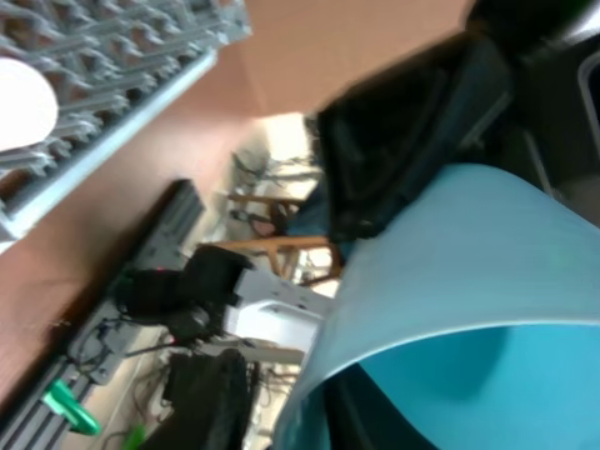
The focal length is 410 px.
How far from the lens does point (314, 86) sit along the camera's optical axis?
0.824 meters

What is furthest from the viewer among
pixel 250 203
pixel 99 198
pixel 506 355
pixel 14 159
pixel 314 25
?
pixel 250 203

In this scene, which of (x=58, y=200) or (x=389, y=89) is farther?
(x=58, y=200)

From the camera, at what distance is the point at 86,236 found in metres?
0.440

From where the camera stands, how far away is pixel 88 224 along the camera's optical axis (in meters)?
0.442

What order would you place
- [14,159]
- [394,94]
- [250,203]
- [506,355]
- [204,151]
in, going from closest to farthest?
[506,355]
[394,94]
[14,159]
[204,151]
[250,203]

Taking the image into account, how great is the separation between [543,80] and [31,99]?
29.9cm

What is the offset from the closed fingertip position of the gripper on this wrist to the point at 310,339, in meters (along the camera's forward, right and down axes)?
(0.316, 0.016, 0.082)

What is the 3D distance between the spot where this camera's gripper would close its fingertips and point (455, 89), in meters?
0.092

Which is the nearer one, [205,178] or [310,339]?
[310,339]

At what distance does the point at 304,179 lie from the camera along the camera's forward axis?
2.969 metres

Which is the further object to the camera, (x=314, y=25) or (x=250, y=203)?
(x=250, y=203)

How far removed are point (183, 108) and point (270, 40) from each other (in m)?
0.263

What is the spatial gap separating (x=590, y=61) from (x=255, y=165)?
272.1 centimetres

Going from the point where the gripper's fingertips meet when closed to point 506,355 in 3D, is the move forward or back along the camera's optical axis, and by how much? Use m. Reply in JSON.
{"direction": "forward", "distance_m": 0.022}

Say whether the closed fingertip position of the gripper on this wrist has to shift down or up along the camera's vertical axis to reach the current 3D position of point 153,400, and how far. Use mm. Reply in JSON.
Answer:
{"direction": "down", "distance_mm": 801}

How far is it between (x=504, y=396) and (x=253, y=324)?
0.314 meters

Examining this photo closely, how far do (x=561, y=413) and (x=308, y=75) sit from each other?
2.562 ft

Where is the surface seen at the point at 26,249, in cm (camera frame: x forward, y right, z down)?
(37.3, -26.1, 2.3)

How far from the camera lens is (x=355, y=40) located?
0.747 metres

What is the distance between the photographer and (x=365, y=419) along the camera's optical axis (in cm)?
6.0

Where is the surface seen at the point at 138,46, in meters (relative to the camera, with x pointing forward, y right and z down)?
(0.502, -0.205, -0.226)

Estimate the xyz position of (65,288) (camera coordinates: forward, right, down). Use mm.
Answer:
(412, -246, 66)

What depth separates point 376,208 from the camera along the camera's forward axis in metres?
0.100

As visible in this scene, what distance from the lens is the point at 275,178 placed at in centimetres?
288.7

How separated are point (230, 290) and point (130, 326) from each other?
146 millimetres

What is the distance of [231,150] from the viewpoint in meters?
0.767
